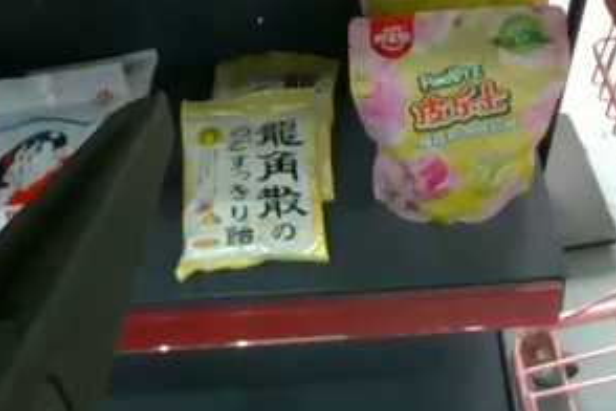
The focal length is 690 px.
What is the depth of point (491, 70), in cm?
56.0
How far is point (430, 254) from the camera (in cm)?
63.0
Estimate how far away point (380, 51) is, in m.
0.547
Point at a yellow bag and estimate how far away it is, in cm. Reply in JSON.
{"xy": [252, 223], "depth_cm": 61.7}
